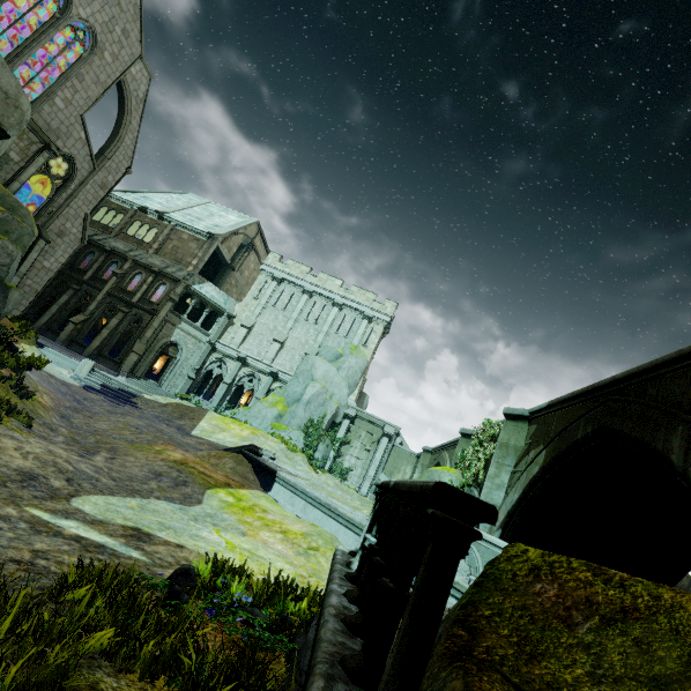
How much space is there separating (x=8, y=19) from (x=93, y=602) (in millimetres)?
40457

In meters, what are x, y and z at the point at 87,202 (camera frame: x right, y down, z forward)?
(-18.59, -10.27, 26.92)

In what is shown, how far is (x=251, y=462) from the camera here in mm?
14402

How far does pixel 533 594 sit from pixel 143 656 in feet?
8.52

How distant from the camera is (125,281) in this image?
32201 mm

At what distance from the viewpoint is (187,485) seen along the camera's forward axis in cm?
999

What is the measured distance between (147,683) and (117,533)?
3.58 m

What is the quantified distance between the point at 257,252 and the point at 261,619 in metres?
42.5

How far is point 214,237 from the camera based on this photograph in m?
34.8

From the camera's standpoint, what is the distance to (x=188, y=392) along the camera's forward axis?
32.4m

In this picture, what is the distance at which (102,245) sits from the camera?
3327 centimetres

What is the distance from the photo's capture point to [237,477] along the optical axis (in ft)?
43.1

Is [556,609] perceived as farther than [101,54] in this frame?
No

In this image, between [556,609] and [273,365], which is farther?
[273,365]

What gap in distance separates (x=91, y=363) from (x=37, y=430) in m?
14.4

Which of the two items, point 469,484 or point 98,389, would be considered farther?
point 98,389

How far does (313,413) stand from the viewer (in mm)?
29168

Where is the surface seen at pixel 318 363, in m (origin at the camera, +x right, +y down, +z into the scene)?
(-2.28, 1.52, 31.26)

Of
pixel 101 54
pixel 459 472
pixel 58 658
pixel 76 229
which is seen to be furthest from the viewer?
pixel 76 229

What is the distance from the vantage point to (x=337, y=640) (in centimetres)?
202

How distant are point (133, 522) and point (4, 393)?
6.88 meters

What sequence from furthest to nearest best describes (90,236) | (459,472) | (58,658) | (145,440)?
(90,236), (459,472), (145,440), (58,658)

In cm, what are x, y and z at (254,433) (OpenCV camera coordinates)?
(-600, 587, 2463)
